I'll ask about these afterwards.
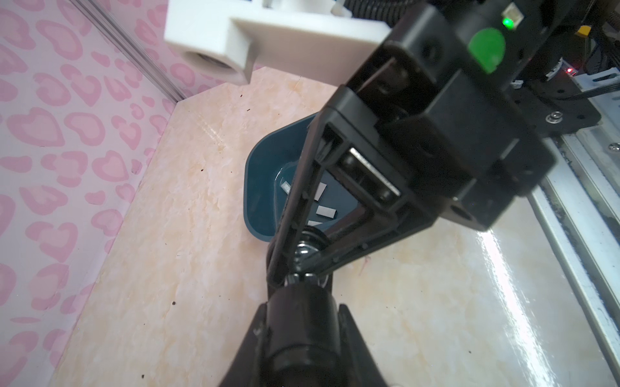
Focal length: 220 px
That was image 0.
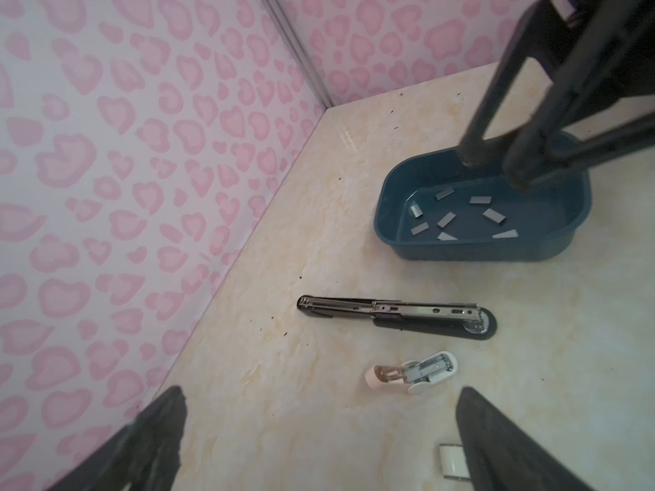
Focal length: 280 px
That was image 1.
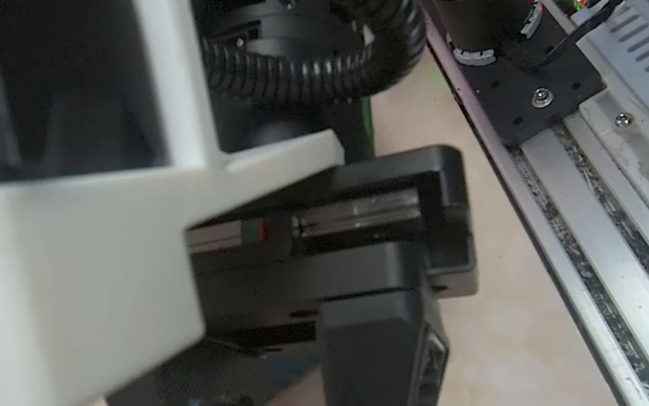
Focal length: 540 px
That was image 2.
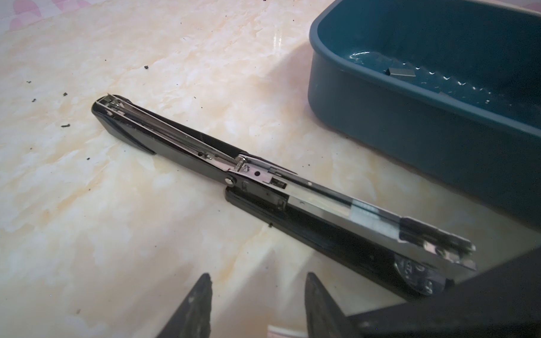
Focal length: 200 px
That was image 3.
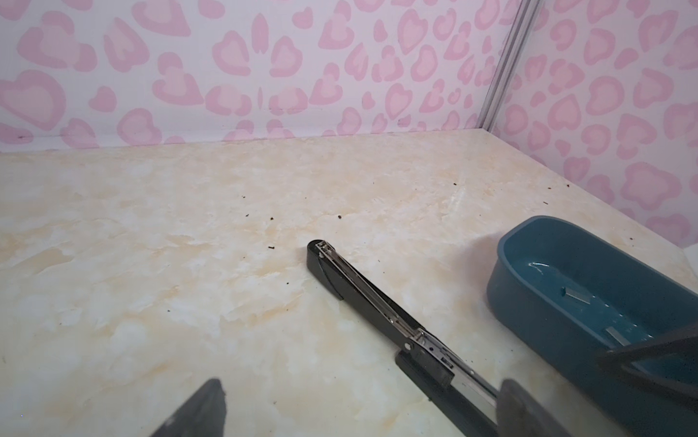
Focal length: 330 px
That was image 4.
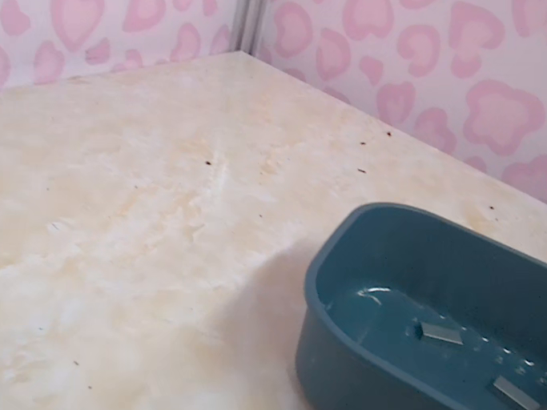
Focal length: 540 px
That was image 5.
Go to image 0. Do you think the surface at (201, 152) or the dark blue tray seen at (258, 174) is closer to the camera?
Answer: the dark blue tray seen at (258, 174)
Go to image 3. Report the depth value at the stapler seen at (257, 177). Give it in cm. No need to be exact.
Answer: 13 centimeters
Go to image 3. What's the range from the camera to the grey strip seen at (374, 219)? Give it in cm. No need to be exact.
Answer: 12 centimeters
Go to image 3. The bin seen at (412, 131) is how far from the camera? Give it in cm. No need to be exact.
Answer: 15 centimeters
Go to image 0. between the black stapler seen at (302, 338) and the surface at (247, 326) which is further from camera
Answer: the surface at (247, 326)
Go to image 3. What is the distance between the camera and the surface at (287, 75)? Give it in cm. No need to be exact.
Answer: 24 centimeters
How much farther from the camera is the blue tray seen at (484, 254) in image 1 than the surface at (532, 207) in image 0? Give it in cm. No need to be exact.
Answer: 13 centimeters
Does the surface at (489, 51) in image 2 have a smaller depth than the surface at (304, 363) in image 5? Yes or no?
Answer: no
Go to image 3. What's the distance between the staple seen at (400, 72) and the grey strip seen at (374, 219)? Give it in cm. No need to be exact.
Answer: 20 centimeters
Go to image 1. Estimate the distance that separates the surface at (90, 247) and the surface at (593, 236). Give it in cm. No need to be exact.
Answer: 78 centimeters
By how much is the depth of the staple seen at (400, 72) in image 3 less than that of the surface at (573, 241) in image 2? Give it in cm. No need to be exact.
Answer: 10 centimeters
